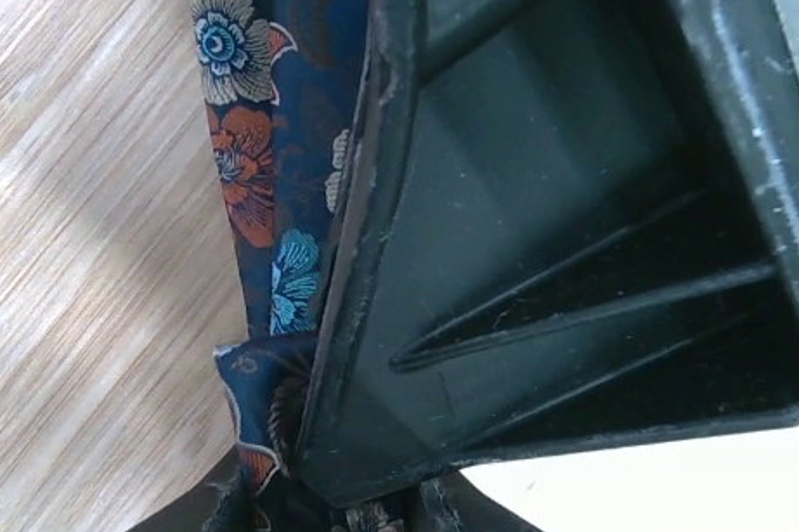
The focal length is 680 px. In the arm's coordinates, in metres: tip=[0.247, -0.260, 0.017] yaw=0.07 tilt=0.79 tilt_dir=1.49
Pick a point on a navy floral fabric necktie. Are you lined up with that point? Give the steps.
Navy floral fabric necktie: pixel (278, 11)
Where the gripper would land if it went straight down: (333, 440)
Error right in the picture ≈ -0.013 m
Error up in the picture ≈ 0.087 m
Picture right, in the arm's axes = (cos(yaw), sin(yaw)) = (cos(0.07), sin(0.07)) = (0.998, 0.070)
Picture up, in the arm's axes = (-sin(yaw), cos(yaw)) = (-0.070, 0.998)
Move = error right × picture right + error up × picture up = -0.013 × (0.998, 0.070) + 0.087 × (-0.070, 0.998) = (-0.019, 0.086) m
Target = tip + move = (0.247, -0.260) + (-0.019, 0.086) = (0.228, -0.174) m
Distance to move = √((-0.019)² + 0.086²) = 0.088 m
Lined up (within 0.02 m)? 0.088 ≥ 0.02, so no
